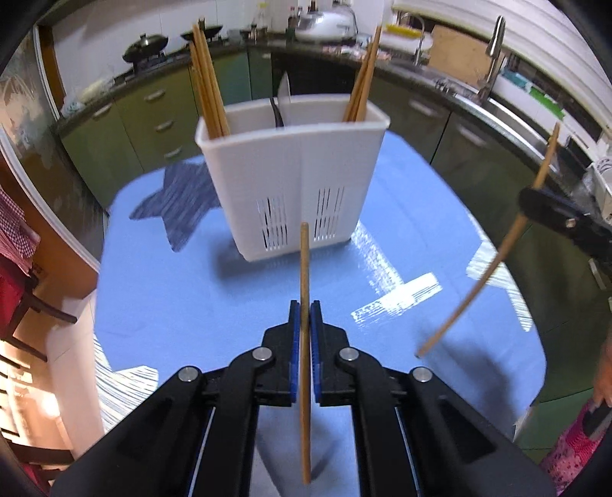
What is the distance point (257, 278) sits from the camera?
261 mm

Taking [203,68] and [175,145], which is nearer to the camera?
[203,68]

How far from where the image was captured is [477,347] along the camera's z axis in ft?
0.686

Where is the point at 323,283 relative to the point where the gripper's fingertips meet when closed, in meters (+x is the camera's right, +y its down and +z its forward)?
(0.022, 0.002, 0.128)

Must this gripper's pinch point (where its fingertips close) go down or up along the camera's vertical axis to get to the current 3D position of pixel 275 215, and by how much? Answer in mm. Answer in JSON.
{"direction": "up", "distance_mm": 67}

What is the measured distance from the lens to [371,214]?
0.316m

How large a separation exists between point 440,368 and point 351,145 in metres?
0.240

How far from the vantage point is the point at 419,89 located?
21.99 inches

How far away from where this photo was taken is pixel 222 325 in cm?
22.9

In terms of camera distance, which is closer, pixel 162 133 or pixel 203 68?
pixel 203 68

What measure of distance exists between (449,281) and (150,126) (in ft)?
5.311

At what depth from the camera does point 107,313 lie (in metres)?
0.223

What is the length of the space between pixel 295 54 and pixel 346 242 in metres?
1.104

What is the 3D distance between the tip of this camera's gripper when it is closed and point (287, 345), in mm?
43

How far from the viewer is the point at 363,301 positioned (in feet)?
0.811

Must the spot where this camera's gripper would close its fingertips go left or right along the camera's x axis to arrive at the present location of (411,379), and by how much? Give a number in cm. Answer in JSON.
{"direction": "right", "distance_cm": 3.7}

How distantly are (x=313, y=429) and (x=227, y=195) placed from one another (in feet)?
0.730

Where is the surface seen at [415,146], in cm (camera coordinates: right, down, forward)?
(40.3, -37.8, 72.3)

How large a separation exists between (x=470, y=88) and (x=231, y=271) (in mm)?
1216

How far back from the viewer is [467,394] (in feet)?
0.586

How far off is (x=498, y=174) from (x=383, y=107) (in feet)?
1.568

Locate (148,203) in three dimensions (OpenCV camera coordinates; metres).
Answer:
(-0.260, -0.079, 0.329)

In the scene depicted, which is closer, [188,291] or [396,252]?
[188,291]

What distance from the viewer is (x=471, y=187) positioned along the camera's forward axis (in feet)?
2.019

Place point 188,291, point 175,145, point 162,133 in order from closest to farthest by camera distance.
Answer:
1. point 188,291
2. point 162,133
3. point 175,145

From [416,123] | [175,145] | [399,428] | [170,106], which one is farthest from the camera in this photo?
[175,145]

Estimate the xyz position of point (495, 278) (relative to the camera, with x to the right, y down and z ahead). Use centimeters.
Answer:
(28.3, 4.0, 26.0)
